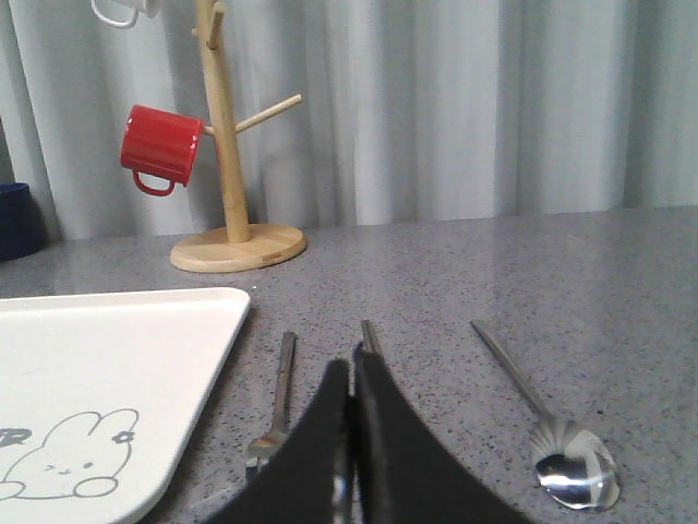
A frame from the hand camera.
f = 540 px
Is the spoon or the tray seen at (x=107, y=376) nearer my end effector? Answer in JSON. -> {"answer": "spoon"}
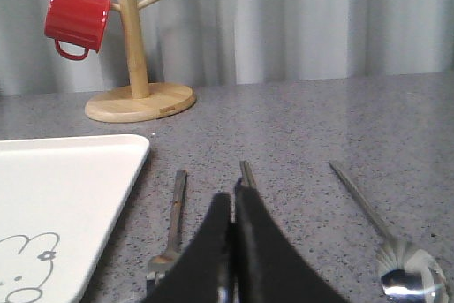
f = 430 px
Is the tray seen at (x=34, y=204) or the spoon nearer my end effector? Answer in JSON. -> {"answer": "spoon"}
